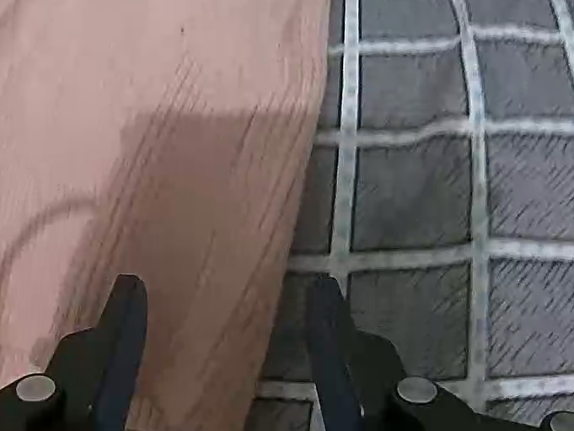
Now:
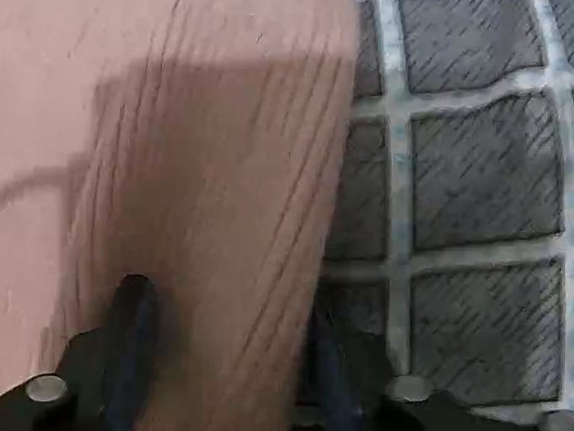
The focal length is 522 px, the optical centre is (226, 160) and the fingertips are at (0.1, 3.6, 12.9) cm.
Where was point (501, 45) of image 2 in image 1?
[435, 97]
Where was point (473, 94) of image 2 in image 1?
[408, 133]
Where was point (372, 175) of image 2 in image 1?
[323, 188]
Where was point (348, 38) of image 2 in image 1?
[316, 85]
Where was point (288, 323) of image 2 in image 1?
[258, 317]
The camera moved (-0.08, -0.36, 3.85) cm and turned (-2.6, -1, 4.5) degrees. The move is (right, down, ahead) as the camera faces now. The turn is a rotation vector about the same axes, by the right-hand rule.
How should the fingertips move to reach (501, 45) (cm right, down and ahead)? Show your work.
In image 1: (435, 97)
Lens distortion: too large to triangulate
Estimated depth ≈ 11.3 cm
Right of the camera ≈ 6.8 cm
Down from the camera ≈ -2.8 cm
From the fingertips = (right, down, depth) − fingertips = (6.8, -2.8, 11.3) − (0.1, 3.6, 12.9) = (6.7, -6.4, -1.6) cm
Would closing now pinch that exact spot? no
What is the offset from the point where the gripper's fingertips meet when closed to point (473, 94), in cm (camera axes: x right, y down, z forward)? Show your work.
In image 1: (408, 133)
Lens distortion: too large to triangulate
Estimated depth ≈ 11.1 cm
Right of the camera ≈ 5.8 cm
Down from the camera ≈ -1.5 cm
From the fingertips = (right, down, depth) − fingertips = (5.8, -1.5, 11.1) − (0.1, 3.6, 12.9) = (5.7, -5.1, -1.8) cm
Would closing now pinch that exact spot? no
